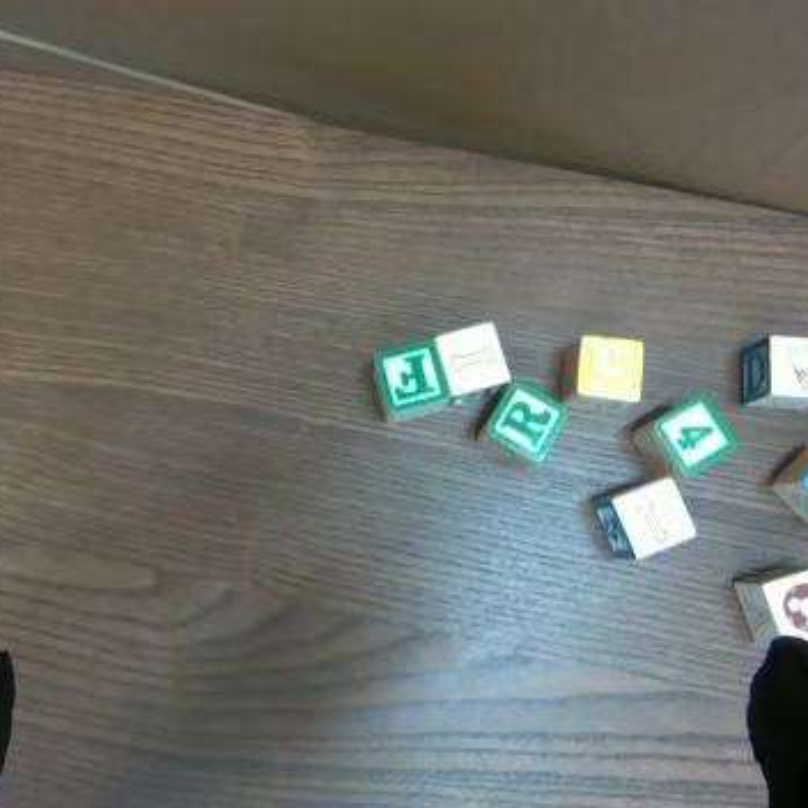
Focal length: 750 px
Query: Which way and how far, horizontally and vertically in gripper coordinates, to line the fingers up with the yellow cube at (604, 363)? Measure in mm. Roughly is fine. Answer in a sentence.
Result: Go 120 millimeters to the right and 63 millimeters down.
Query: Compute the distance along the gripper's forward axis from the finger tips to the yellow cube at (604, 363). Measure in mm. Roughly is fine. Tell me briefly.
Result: About 260 millimeters.
